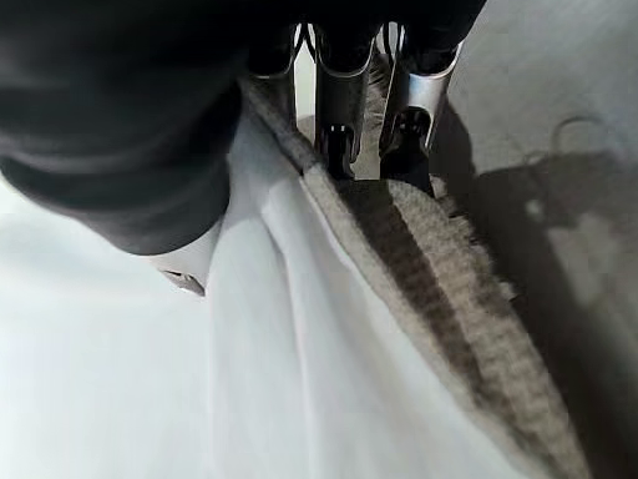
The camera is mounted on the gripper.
### Distance of the spot at pixel <162, 82> from the lens, in cm?
About 7.2 centimetres

### What's the range from the camera to the spot at pixel <561, 193>, in cm?
About 25.1 centimetres

### Please give distance of the spot at pixel <542, 417> from the spot at pixel <561, 193>. Report lengths in cm.
About 17.9 centimetres

### Say which is more distant from the camera: the spot at pixel <441, 69> or the spot at pixel <128, 155>.
The spot at pixel <441, 69>

### Estimate depth: the spot at pixel <115, 149>. Report lengths in cm.
About 7.9 centimetres

### At what distance from the camera does the spot at pixel <57, 161> appear, in cm?
About 8.1 centimetres

